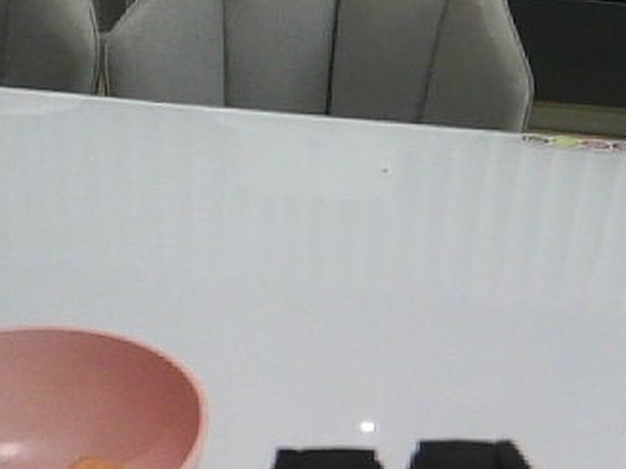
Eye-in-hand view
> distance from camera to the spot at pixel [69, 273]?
approximately 55.8 centimetres
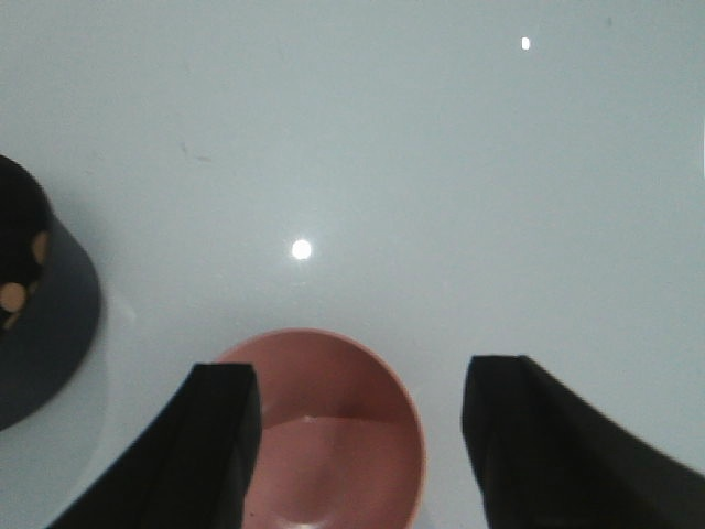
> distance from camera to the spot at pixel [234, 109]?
approximately 48.3 centimetres
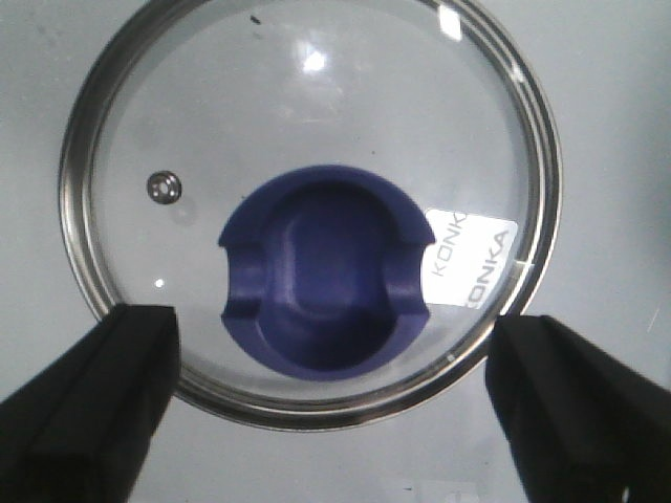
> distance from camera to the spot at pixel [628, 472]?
approximately 7.0 centimetres
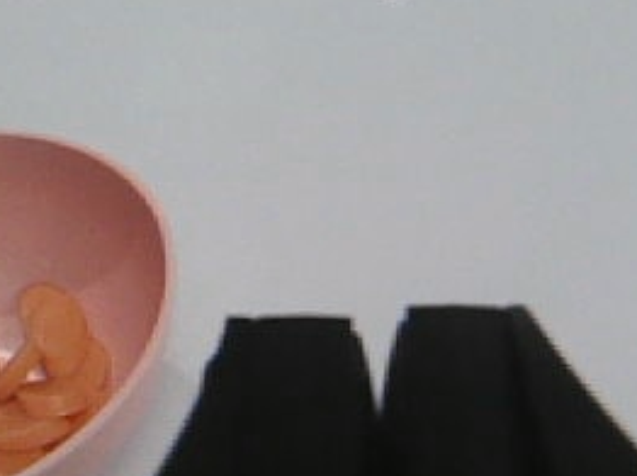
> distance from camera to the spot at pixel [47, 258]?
approximately 38.8 centimetres
